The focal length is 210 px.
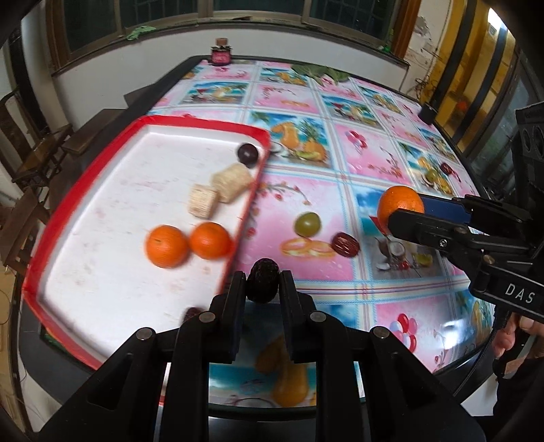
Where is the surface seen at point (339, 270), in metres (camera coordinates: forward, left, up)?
(0.188, -0.074, -0.046)

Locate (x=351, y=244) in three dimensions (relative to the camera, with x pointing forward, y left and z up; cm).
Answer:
(18.7, -8.6, -2.1)

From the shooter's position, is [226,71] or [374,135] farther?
[226,71]

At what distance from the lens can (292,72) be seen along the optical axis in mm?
478

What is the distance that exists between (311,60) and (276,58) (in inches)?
28.12

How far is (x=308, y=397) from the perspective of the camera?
4.82 inches

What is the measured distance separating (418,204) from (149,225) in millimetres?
234

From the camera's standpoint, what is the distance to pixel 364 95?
1.496 ft

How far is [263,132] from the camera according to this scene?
0.249 metres

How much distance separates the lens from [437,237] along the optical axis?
8.6cm

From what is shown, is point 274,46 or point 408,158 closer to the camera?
point 408,158

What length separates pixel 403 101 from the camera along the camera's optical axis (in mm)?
499

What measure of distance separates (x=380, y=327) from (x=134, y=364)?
0.093 m

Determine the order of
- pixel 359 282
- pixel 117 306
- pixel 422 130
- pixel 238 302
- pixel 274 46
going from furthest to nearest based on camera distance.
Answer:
pixel 274 46
pixel 422 130
pixel 359 282
pixel 117 306
pixel 238 302

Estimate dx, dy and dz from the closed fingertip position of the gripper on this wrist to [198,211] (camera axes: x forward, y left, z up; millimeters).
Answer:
(52, 56, 44)

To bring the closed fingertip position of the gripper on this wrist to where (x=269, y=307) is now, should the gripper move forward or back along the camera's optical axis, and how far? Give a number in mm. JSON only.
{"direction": "forward", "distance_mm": 34}

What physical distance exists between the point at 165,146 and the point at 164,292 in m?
0.200

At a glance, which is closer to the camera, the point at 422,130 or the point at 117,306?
the point at 117,306

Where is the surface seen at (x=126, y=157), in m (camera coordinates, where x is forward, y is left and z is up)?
(0.242, 0.191, 0.092)

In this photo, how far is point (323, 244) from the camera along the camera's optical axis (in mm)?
202

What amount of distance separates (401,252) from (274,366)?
18.4 centimetres

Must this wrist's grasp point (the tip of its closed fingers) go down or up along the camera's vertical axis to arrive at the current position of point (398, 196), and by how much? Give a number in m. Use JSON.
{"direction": "up", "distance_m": 0.052}

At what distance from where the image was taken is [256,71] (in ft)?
1.508

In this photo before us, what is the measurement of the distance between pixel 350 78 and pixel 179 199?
2.129 ft

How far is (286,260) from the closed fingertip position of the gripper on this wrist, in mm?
63

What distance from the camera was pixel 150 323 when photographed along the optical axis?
140 millimetres

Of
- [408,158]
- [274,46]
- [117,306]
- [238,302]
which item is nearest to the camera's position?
[238,302]
